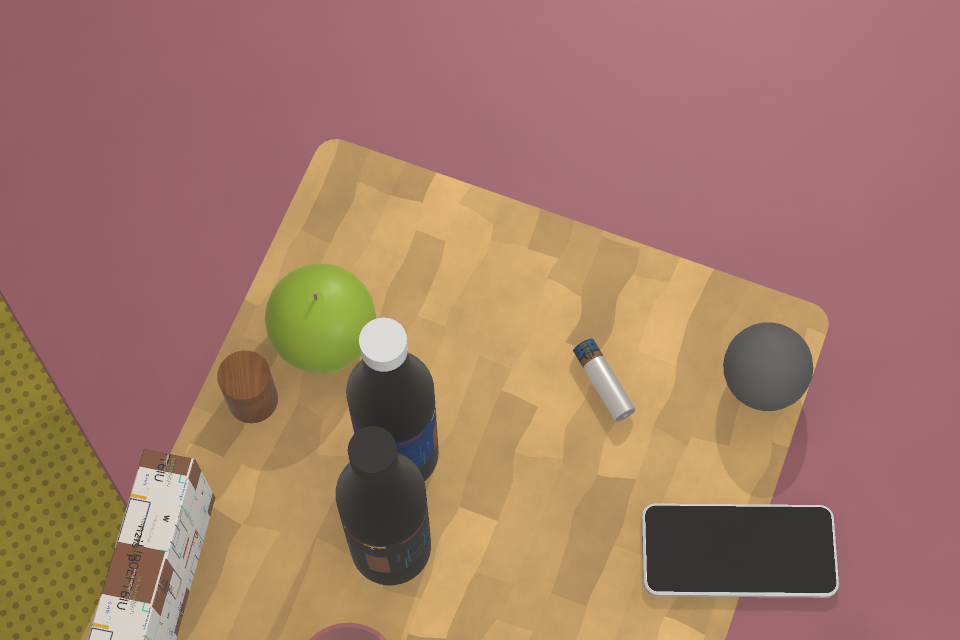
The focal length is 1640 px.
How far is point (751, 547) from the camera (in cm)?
120.4
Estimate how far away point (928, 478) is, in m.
1.233
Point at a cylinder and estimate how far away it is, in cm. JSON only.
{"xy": [248, 386], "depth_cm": 120.3}
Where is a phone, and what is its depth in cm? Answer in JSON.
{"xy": [739, 550], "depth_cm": 120.3}
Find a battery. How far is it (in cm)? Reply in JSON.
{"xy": [604, 380], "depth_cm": 124.3}
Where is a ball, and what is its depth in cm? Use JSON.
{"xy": [768, 366], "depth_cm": 119.8}
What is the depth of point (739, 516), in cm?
121.3
